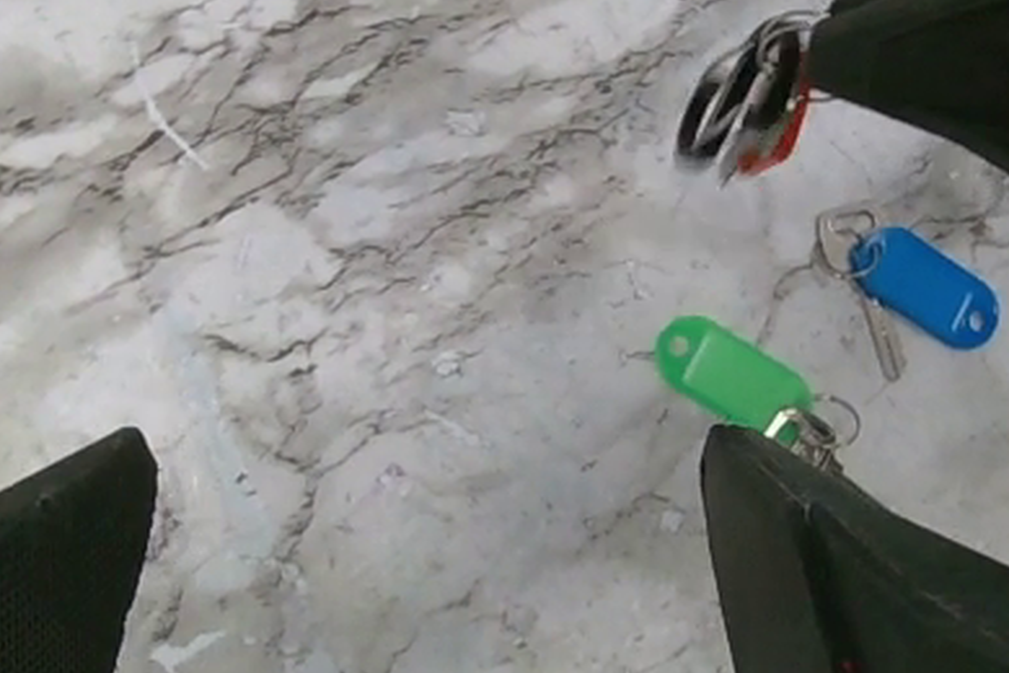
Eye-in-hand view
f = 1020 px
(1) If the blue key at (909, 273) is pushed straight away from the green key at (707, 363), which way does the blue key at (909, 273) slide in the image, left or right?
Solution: right
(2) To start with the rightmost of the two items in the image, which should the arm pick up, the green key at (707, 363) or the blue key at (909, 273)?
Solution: the blue key
